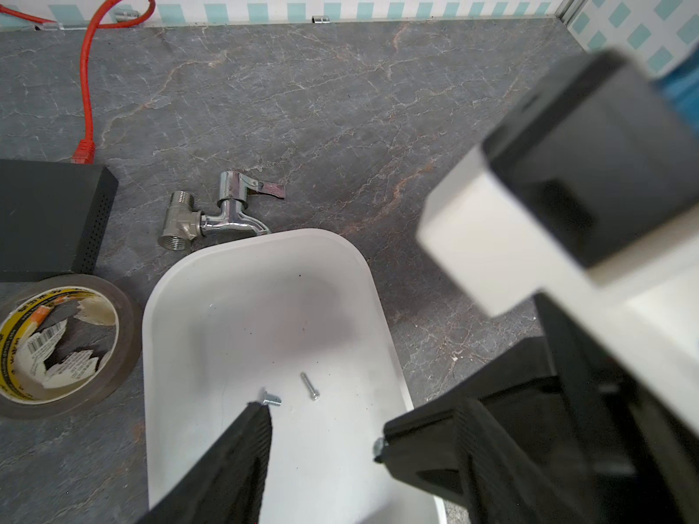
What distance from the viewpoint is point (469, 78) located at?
1.514ft

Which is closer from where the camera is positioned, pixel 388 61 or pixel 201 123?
pixel 201 123

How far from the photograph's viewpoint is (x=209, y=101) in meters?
0.358

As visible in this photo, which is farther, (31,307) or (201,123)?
(201,123)

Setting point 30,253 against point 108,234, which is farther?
point 108,234

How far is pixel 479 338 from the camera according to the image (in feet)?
0.987

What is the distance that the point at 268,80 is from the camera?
15.19 inches

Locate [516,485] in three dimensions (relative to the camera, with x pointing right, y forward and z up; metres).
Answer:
(0.035, 0.062, -0.044)

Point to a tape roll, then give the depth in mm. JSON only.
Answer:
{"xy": [52, 344], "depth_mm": 229}

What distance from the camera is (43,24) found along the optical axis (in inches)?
14.25

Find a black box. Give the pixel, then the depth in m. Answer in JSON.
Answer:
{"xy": [17, 218], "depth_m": 0.249}

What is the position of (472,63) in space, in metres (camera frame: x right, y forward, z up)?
(0.207, 0.477, 0.314)

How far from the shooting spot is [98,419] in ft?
0.758

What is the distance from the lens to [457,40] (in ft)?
1.623

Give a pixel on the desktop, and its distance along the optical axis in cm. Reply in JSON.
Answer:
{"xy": [343, 114], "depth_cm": 38.6}

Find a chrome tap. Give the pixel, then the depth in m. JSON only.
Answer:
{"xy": [216, 218], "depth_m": 0.283}

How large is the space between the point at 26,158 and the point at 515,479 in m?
0.445

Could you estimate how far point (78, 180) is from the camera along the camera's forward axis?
0.268 m

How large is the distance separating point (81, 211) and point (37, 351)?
0.357 ft

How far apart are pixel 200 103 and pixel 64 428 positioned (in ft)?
1.059

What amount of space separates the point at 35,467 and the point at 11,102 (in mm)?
336
